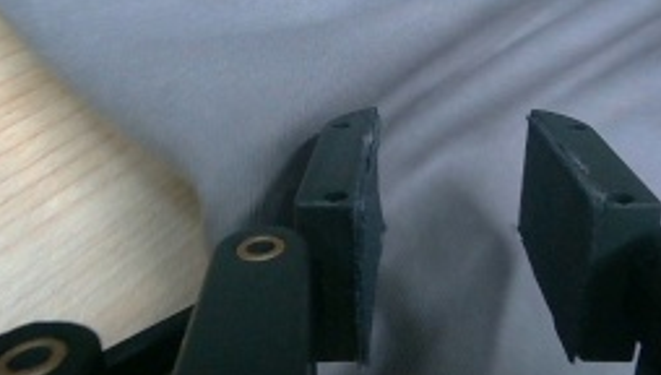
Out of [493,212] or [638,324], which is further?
[493,212]

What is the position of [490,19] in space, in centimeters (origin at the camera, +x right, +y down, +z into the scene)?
(4.2, -4.4, 14.1)

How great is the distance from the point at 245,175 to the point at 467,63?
0.062 metres

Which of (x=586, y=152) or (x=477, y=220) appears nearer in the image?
(x=586, y=152)

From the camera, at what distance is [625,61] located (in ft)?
0.470

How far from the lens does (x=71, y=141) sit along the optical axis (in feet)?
0.417

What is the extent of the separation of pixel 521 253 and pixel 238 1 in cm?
8.6

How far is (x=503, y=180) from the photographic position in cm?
11.3

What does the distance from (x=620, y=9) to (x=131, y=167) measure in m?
0.134

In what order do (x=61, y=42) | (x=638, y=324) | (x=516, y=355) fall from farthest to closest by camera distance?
1. (x=61, y=42)
2. (x=516, y=355)
3. (x=638, y=324)

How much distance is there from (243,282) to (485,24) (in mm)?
102

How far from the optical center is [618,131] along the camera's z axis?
13.1 centimetres

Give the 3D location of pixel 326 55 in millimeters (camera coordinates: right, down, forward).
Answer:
(-1, -29, 122)

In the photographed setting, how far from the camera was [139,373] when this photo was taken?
0.071m

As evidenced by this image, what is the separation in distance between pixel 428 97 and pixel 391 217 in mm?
33

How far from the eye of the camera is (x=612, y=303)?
7.4cm

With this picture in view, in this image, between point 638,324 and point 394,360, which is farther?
point 394,360

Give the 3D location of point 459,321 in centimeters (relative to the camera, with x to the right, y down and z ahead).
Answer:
(2.3, 2.3, 9.8)

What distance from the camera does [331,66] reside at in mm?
120

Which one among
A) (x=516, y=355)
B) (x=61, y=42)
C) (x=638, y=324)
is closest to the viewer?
(x=638, y=324)

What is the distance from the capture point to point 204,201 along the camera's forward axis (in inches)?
4.12

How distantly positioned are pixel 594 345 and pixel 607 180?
23mm

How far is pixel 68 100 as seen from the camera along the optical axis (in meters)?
0.121
